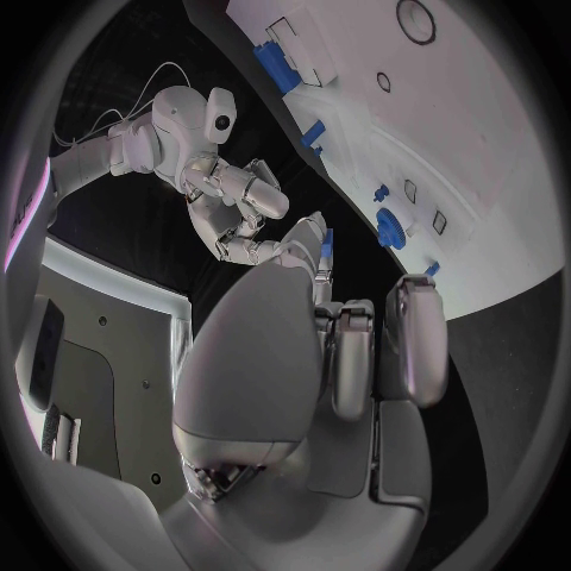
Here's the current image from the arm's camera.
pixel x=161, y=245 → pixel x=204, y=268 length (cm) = 45
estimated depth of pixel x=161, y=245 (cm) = 113
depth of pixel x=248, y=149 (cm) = 90
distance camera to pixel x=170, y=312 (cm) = 133
